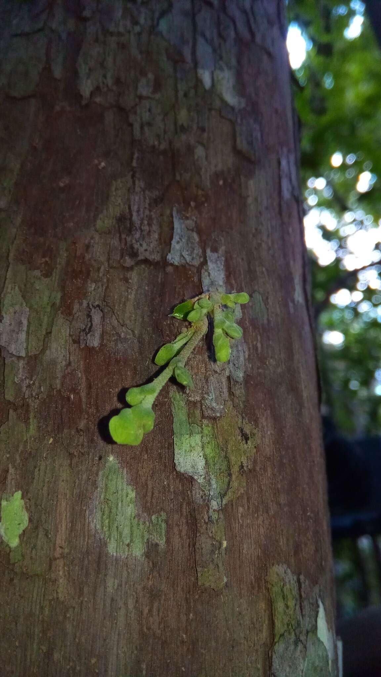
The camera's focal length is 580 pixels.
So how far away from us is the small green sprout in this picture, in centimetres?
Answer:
21.2cm.
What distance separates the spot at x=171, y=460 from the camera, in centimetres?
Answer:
22.2cm.
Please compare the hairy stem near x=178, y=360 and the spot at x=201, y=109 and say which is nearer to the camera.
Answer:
The hairy stem near x=178, y=360.
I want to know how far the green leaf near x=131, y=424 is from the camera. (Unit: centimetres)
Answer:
18.8cm.
